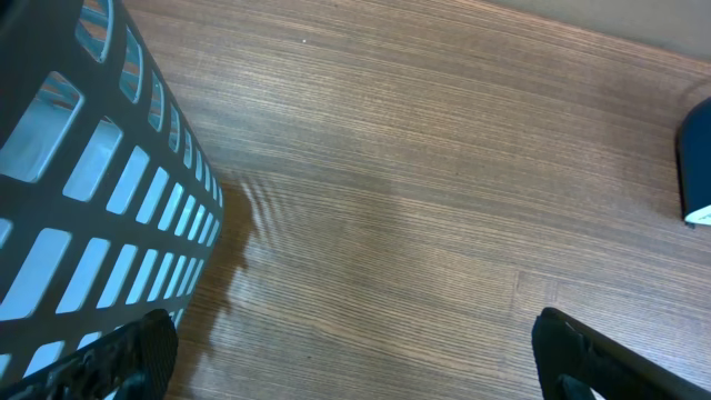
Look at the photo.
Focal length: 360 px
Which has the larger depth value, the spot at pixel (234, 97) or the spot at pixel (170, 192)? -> The spot at pixel (234, 97)
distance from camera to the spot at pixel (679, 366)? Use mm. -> 311 mm
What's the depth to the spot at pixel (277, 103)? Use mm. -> 354 mm
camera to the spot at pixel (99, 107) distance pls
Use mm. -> 113 mm
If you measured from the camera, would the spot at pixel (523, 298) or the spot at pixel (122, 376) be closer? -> The spot at pixel (122, 376)
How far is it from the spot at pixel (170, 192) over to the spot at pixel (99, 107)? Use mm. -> 76 mm
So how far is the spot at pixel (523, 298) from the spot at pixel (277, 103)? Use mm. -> 293 mm
